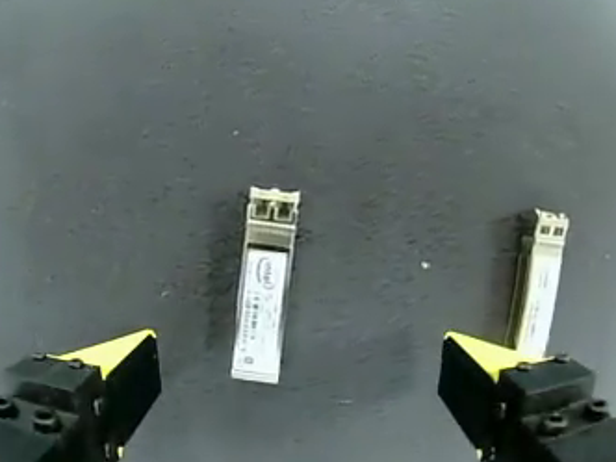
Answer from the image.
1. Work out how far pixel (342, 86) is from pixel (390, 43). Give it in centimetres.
Roughly 2.4 cm.
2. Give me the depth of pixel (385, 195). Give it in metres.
Roughly 0.118 m.
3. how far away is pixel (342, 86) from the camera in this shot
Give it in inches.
Roughly 4.7 in.
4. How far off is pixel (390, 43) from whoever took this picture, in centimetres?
Roughly 12.0 cm.
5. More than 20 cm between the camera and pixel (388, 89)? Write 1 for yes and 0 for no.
0
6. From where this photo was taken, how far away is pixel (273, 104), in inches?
Roughly 4.6 in.
